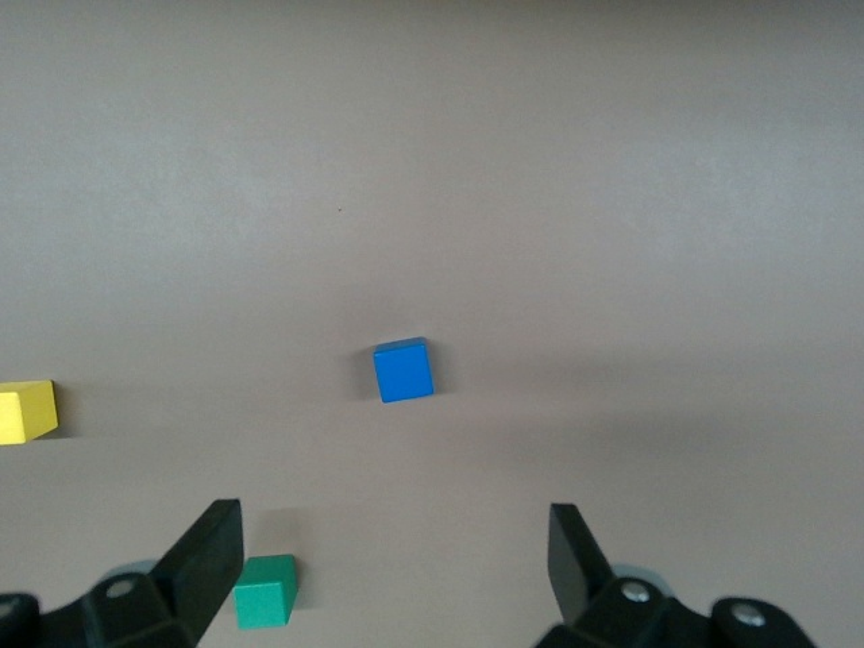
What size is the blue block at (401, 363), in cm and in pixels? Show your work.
Physical span ~ 5.5 cm
Edges: (398, 342), (408, 399)
Span in pixels = sqrt((408 - 398)**2 + (399 - 342)**2) = 58 px
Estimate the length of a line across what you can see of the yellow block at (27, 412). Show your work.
Physical span ~ 5.3 cm
Edges: (26, 383), (29, 439)
Span in pixels = sqrt((29 - 26)**2 + (439 - 383)**2) = 56 px
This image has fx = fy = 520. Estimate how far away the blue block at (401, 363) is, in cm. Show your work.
Depth = focal length * physical span / span in pixels = 520 * 5.5 / 58 = 49.3 cm
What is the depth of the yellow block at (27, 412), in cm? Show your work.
Depth = focal length * physical span / span in pixels = 520 * 5.3 / 56 = 49.2 cm
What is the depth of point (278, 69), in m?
0.49
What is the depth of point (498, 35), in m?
0.50
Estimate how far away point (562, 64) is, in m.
0.51
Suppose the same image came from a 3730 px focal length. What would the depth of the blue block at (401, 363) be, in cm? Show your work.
Depth = focal length * physical span / span in pixels = 3730 * 5.5 / 58 = 353.7 cm
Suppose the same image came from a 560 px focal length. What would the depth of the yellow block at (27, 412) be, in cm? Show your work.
Depth = focal length * physical span / span in pixels = 560 * 5.3 / 56 = 53.0 cm
